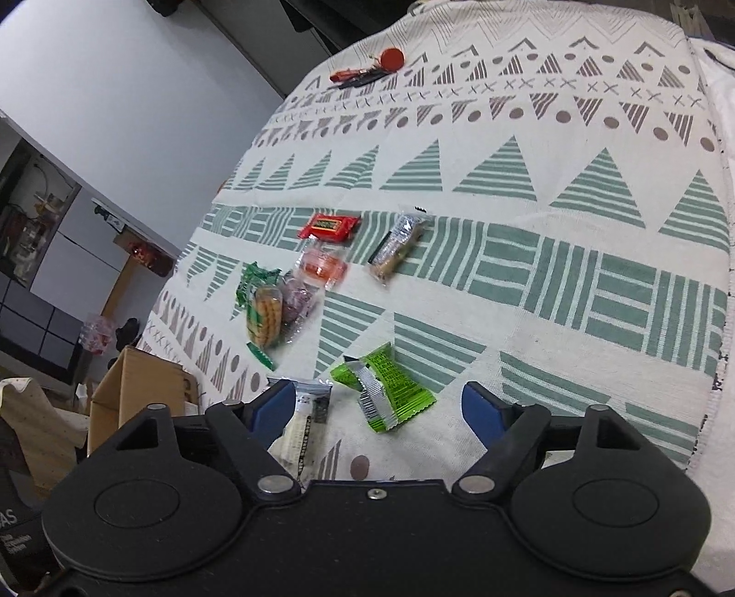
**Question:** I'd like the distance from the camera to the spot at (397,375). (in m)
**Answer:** Approximately 0.204m.

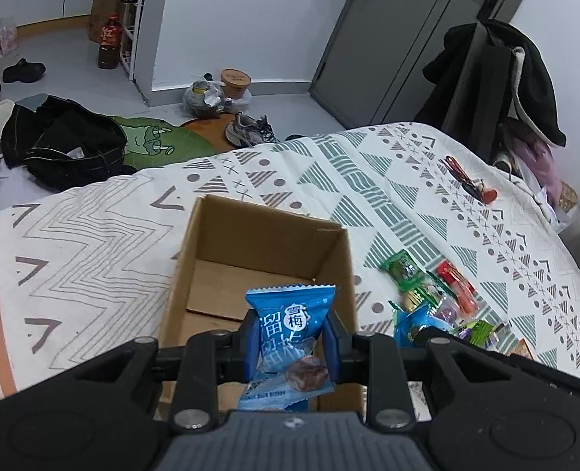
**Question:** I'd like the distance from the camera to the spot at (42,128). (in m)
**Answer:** Approximately 0.747m.

